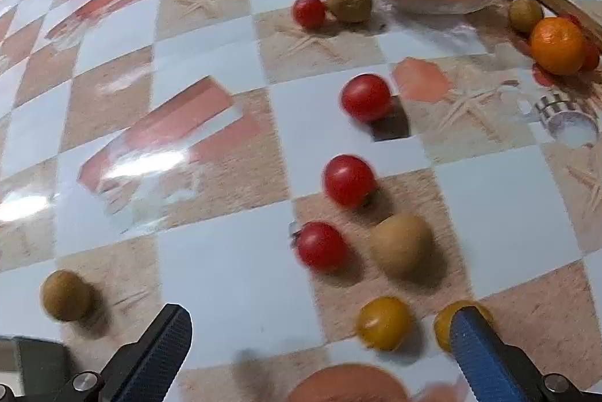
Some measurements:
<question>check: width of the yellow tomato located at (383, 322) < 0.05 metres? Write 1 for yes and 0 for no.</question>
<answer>1</answer>
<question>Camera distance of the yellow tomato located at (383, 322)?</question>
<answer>12.1 centimetres</answer>
